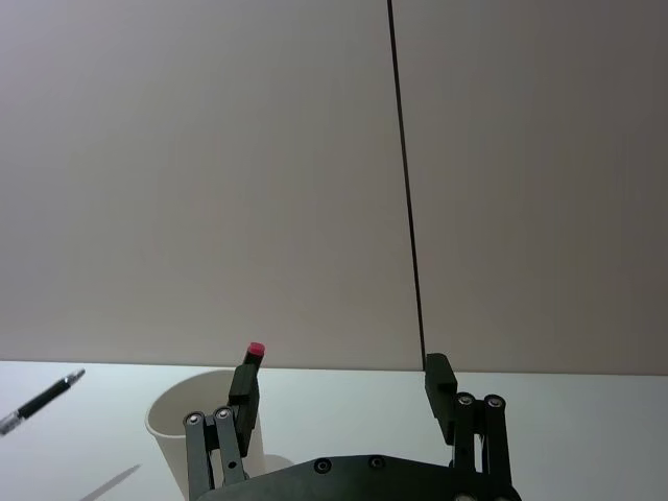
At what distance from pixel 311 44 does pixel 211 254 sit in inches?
12.30

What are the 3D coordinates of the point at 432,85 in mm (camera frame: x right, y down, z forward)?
(111, -190, 468)

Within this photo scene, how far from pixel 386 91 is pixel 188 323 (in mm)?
444

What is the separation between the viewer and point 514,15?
430mm

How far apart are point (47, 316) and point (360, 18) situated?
2.252 ft

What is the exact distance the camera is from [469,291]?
0.523 m

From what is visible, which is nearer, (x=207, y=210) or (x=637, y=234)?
(x=637, y=234)

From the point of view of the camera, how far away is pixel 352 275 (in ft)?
1.813

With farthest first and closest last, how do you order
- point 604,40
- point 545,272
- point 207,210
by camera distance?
point 207,210 > point 545,272 > point 604,40

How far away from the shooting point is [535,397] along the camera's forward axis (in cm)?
51.9

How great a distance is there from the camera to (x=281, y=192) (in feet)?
1.788

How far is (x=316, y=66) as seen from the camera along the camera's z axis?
0.490 metres

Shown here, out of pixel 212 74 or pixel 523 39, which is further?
pixel 212 74

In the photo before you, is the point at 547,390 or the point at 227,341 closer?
the point at 547,390

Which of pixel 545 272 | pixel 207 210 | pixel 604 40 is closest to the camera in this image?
pixel 604 40

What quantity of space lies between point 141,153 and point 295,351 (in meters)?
0.358

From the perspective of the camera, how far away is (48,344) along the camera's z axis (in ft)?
2.343

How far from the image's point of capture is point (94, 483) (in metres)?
0.455

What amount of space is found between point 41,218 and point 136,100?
258 millimetres

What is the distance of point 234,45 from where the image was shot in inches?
19.67

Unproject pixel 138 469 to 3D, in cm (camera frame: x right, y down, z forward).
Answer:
(-22.8, 25.2, 46.8)

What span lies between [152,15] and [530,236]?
1.747 ft

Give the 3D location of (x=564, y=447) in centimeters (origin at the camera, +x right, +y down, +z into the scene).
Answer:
(25.2, 21.8, 44.8)
